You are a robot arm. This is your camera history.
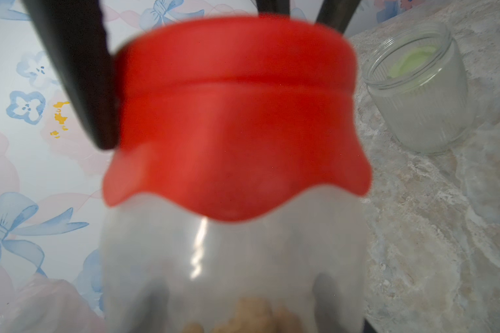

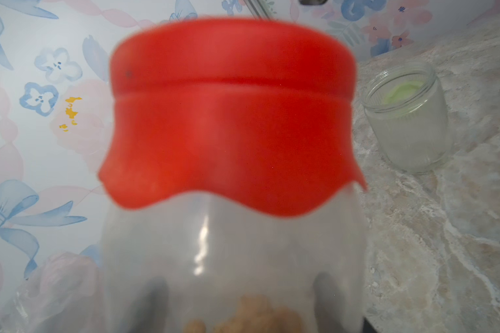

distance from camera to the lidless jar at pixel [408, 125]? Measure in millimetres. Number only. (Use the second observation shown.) 263
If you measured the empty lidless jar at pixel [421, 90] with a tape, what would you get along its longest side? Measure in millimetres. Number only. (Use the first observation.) 135
